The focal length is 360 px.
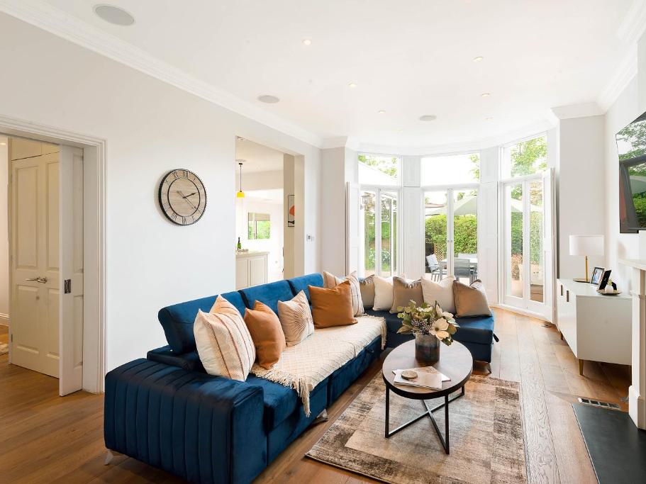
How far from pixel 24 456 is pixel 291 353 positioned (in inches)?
67.1

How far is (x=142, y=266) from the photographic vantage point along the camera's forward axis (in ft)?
10.8

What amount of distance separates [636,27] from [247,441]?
152 inches

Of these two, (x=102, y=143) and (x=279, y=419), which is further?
(x=102, y=143)

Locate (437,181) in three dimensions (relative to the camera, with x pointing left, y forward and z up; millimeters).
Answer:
(-2178, 6736, 1153)

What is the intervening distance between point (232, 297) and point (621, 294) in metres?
3.53

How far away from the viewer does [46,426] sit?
8.46ft

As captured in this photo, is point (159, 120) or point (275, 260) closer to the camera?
point (159, 120)

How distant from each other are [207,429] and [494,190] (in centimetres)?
584

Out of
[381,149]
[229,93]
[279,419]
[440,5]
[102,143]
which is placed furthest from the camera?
[381,149]

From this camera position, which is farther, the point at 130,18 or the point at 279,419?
the point at 130,18

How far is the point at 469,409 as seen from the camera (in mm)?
2660

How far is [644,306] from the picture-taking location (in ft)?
7.83

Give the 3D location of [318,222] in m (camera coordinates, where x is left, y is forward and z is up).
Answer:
(0.08, 6.09, 0.32)

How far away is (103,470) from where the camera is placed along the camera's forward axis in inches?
81.7

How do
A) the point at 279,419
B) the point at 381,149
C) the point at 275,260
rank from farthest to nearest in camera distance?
the point at 275,260
the point at 381,149
the point at 279,419

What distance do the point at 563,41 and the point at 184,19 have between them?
3084 millimetres

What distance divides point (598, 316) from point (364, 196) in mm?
4188

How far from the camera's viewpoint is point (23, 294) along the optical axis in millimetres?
3710

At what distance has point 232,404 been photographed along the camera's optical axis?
176 cm

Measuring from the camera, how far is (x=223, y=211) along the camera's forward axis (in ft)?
13.7

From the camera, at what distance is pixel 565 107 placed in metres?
4.46

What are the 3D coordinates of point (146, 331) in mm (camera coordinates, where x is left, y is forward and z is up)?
(1596, 3313, -810)
